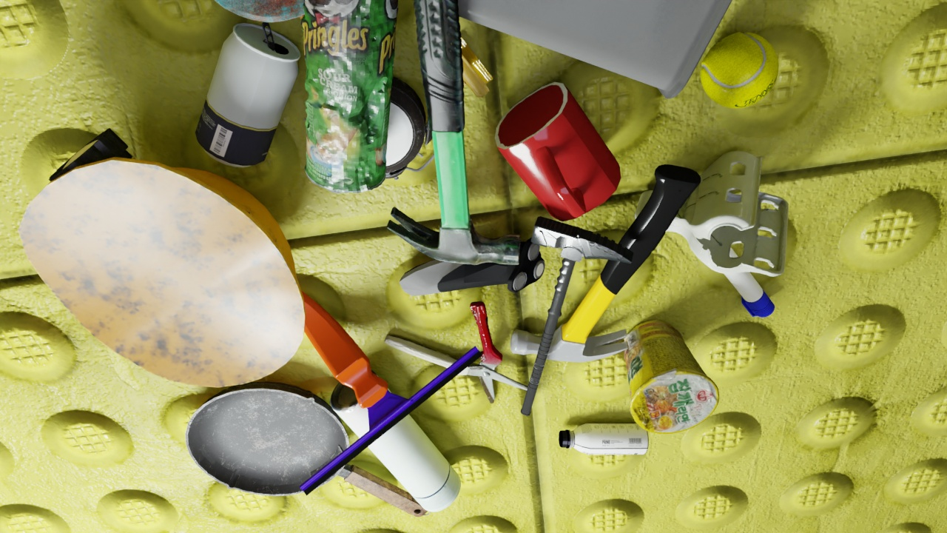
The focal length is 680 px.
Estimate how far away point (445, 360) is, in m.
0.806
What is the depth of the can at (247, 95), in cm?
59.8
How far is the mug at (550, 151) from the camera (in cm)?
62.5
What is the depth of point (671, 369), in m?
0.743
